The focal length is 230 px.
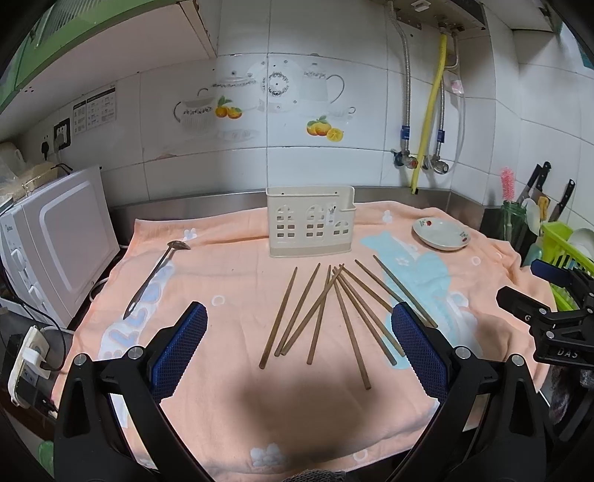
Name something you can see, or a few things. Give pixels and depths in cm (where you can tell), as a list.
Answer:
- peach towel [230,371]: 25.2 cm
- cream utensil holder [311,227]: 47.8 cm
- small white dish [441,234]: 59.7 cm
- metal spoon [143,288]: 36.1 cm
- white microwave [52,241]

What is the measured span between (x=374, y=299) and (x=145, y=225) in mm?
570

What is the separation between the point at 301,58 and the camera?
1.417 feet

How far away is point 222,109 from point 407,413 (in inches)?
26.06

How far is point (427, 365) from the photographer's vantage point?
68 millimetres

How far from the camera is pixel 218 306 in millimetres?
356

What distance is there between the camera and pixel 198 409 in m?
0.195

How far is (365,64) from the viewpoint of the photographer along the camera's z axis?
0.460 m

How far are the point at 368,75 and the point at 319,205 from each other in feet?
1.314

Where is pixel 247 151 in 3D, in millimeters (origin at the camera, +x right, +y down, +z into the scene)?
(-126, -216, 523)

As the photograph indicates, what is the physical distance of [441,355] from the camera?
62mm

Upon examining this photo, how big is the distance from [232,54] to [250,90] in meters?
0.112

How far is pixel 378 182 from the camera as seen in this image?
0.636 metres

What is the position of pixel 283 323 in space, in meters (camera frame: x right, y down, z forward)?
(-0.024, 0.129, 0.334)

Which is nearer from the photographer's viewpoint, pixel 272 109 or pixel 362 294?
pixel 362 294

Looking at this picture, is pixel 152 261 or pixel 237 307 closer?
pixel 237 307

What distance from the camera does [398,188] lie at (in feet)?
2.076

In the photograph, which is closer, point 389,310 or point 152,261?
point 389,310
